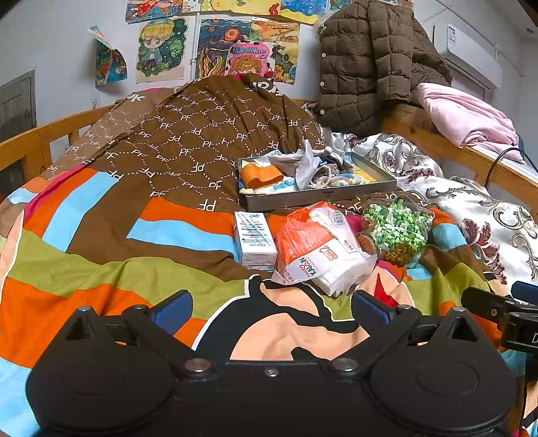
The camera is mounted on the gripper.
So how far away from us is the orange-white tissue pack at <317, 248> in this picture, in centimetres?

33.4 cm

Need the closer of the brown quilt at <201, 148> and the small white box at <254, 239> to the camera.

The small white box

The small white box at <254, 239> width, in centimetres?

5.3 cm

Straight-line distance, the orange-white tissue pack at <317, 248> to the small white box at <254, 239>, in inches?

3.9 in

